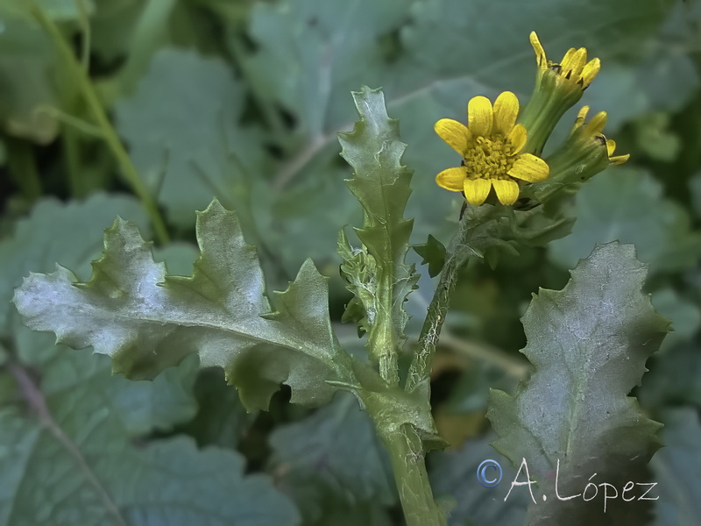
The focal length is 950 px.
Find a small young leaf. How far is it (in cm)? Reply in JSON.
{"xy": [196, 314], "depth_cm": 10.7}
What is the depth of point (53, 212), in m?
0.16
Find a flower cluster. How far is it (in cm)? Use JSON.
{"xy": [526, 136], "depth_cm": 10.4}
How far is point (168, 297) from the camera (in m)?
0.11
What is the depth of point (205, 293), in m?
0.11
